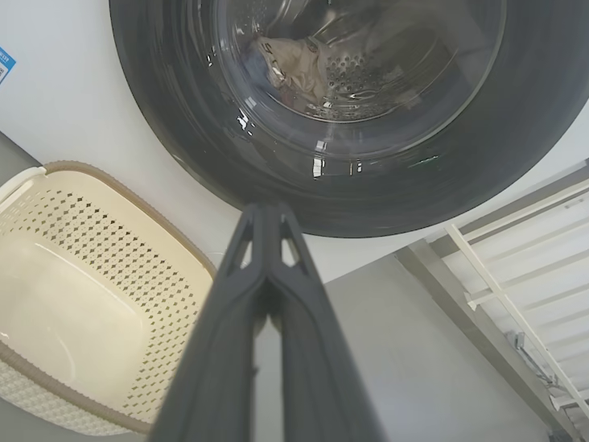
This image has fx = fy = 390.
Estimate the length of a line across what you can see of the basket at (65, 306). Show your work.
Physical span ≈ 24.9 cm
Opposite edges: (18, 407), (122, 186)
Span in pixels = √((122 − 18)² + (407 − 186)²) = 244 px
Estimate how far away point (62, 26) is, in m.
0.43
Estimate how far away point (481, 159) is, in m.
0.43
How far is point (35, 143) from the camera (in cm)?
53.1
